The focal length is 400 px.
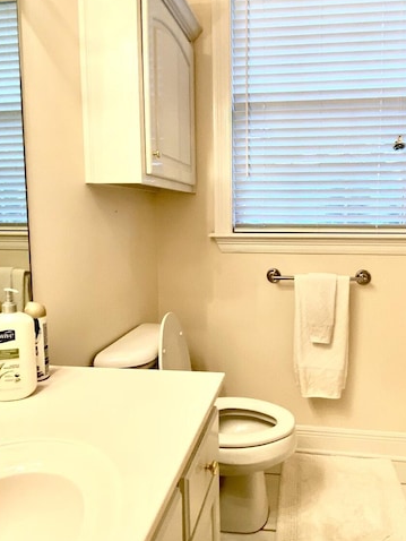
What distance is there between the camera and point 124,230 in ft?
5.53

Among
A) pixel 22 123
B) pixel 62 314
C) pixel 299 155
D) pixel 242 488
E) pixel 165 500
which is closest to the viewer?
pixel 165 500

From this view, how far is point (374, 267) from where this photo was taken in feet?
5.93

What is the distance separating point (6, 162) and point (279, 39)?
4.57ft

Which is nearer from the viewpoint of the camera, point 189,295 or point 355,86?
point 355,86

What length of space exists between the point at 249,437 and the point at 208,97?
1.49 m

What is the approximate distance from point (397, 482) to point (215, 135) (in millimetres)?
1791

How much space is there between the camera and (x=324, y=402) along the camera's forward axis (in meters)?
1.98

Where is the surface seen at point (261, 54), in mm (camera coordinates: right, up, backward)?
(287, 1027, -1829)

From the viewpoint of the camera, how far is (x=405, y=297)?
1796mm

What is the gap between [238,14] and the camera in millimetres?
1823

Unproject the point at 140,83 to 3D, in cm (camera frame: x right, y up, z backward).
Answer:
(-19, 60, -128)

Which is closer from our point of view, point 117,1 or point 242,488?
point 117,1

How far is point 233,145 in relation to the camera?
1910 mm

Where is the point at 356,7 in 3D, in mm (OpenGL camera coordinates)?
(704, 1200, -1685)

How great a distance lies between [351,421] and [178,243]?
1229mm

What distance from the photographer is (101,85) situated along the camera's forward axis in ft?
4.28

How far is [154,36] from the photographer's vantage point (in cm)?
132

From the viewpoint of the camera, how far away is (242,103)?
6.18 feet

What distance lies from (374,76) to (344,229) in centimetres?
71

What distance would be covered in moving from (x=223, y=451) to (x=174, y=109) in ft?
4.15

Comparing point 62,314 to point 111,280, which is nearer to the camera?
point 62,314

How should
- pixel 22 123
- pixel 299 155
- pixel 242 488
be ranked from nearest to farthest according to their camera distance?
pixel 22 123 → pixel 242 488 → pixel 299 155
